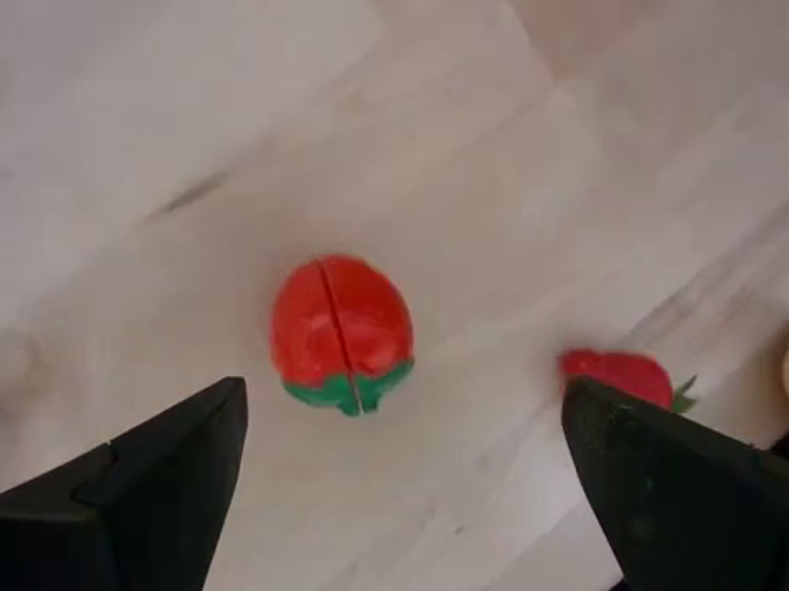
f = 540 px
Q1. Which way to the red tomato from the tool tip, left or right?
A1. left

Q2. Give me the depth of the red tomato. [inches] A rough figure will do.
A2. 6 in

